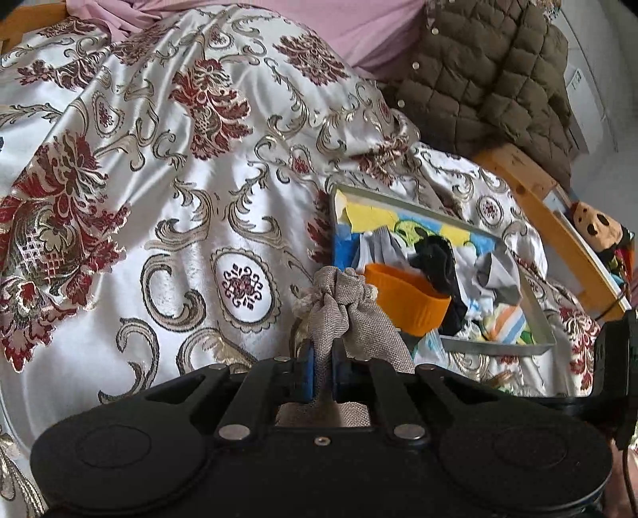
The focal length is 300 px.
Q1. Find the distance between pixel (252, 43) and the camera. Use cm. Number only.
A1. 42.5

Q2. From where the camera sits, does pixel (146, 212) lie nearer than pixel (405, 407)? (Y/N)
A2. N

Q3. Next: depth of pixel (447, 84) minus depth of pixel (356, 276). Use cm. Number only.
A3. 47.9

Q4. Say the depth of pixel (162, 329). Use cm. Number only.
A4. 17.9

